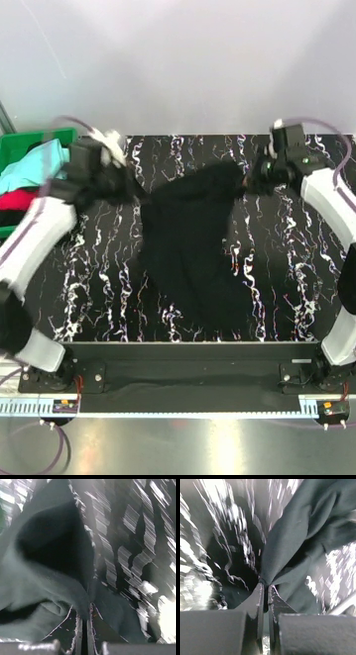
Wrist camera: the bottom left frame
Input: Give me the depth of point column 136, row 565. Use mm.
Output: about 309 mm
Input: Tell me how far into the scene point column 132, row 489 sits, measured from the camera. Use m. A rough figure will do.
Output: about 0.29 m
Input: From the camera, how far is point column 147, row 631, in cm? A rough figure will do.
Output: about 32 cm
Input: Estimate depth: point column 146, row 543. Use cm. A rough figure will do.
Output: about 29 cm
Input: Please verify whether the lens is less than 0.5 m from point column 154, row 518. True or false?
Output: true
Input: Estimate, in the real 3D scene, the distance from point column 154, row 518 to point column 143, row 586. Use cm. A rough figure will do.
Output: about 10 cm
